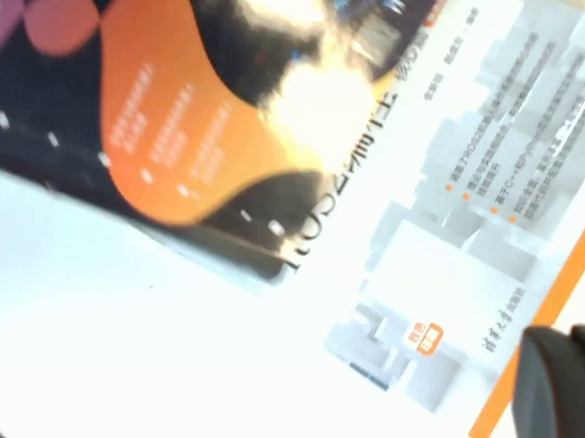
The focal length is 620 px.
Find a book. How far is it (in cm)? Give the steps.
Location: (458, 230)
Edges: (368, 381), (580, 11)
Apparent span = √((580 - 368)² + (381 - 11)²) = 426 px
Real span ≈ 19.7 cm
Distance from the camera = focal length · real span / apparent span = 620 · 19.7 / 426 = 28.7 cm
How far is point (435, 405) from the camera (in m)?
0.285
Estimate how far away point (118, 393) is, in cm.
37.3
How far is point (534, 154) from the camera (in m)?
0.285
